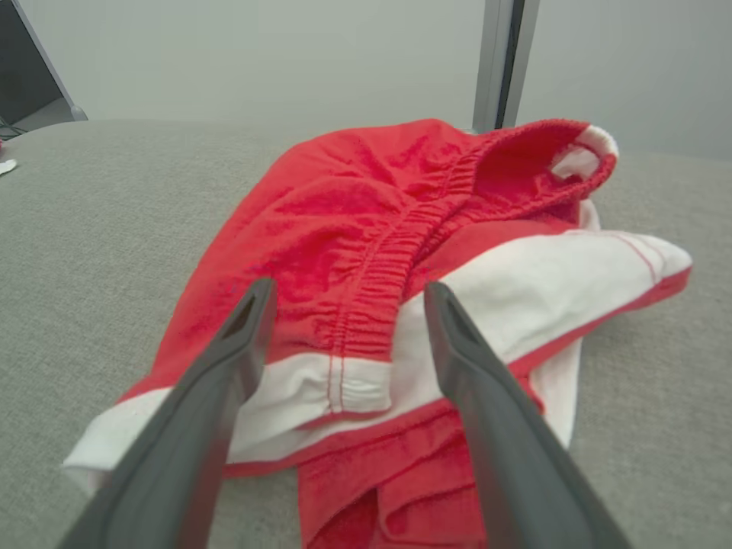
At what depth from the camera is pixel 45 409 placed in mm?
152

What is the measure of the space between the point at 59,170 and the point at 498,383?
0.417m

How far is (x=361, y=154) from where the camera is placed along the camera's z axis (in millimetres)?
190

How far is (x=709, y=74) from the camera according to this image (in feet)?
1.451

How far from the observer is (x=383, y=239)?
0.134 metres

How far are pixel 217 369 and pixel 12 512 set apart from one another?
0.130m

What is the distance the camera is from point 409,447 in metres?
0.108

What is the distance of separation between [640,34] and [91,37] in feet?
3.159

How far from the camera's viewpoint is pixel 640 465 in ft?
0.395

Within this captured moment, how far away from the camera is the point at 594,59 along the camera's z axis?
477mm

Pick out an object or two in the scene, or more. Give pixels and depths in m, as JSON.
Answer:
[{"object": "garment", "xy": [363, 197], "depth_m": 0.151}]

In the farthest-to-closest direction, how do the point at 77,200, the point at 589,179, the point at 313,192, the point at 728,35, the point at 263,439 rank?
the point at 728,35
the point at 77,200
the point at 589,179
the point at 313,192
the point at 263,439

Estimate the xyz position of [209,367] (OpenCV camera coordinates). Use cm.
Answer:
(-3.2, 1.9, 7.5)

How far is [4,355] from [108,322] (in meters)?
0.053

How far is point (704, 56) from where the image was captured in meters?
0.433

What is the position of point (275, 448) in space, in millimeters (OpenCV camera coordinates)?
(-27, 53, 112)

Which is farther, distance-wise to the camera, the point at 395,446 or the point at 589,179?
the point at 589,179

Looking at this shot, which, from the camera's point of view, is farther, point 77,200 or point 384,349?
point 77,200
